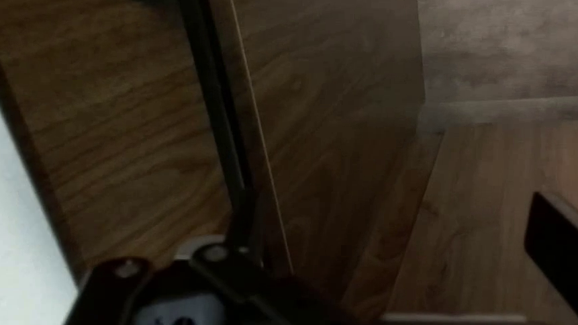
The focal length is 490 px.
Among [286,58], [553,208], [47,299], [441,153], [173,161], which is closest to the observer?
[553,208]

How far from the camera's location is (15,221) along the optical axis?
156mm

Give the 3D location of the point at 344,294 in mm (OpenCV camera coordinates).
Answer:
(55, 132, 494)

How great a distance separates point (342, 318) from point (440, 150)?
69.9cm

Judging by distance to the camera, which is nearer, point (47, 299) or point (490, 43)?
point (47, 299)

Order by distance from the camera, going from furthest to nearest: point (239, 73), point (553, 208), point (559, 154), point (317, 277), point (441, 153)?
point (441, 153) > point (559, 154) > point (317, 277) > point (239, 73) > point (553, 208)

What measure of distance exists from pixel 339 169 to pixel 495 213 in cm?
23.1

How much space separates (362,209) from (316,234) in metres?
0.136

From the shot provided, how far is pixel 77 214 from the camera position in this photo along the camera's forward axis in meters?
0.181

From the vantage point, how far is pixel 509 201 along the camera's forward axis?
1.905 feet

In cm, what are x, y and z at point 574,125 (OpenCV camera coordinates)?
(43.5, -5.7, 74.0)

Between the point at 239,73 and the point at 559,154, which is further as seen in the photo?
the point at 559,154

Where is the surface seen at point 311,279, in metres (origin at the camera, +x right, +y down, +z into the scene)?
(0.017, 0.091, 0.386)

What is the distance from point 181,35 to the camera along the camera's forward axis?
9.29 inches

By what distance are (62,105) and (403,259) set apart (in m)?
0.415

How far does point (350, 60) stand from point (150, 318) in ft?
1.317

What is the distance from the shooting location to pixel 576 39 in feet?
2.606

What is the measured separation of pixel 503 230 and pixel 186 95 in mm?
416

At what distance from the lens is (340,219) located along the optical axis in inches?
17.67

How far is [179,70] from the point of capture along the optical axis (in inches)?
9.25

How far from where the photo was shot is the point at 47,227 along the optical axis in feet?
0.546

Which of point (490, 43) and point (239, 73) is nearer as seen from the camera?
point (239, 73)

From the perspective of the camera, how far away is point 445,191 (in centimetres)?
62.9
